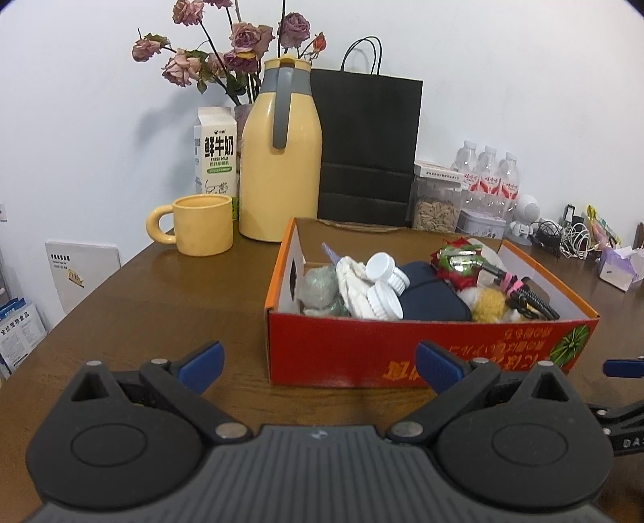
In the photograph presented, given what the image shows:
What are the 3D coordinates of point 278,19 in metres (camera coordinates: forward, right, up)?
(0.536, -0.101, 0.605)

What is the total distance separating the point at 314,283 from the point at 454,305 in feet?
0.451

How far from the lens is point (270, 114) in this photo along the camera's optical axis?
42.0cm

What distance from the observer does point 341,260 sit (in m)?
0.290

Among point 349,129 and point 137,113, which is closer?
point 349,129

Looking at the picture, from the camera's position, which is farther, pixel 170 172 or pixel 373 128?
pixel 170 172

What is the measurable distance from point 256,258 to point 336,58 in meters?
0.516

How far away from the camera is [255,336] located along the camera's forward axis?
0.921ft

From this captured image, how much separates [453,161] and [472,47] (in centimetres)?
32.9

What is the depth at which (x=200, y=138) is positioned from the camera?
502 mm

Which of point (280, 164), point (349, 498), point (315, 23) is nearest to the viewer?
point (349, 498)

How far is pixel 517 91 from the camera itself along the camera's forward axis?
1.874 feet

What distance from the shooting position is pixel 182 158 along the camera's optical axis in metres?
0.695

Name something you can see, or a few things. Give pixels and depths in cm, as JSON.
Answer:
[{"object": "dark blue pouch", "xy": [433, 299], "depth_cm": 27.7}, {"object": "white cloth", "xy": [352, 281], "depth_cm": 26.9}]

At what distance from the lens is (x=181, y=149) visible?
685 millimetres

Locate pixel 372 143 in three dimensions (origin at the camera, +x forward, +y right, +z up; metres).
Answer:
(0.568, 0.107, 0.255)

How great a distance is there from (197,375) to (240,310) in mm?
211

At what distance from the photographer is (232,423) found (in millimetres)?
62
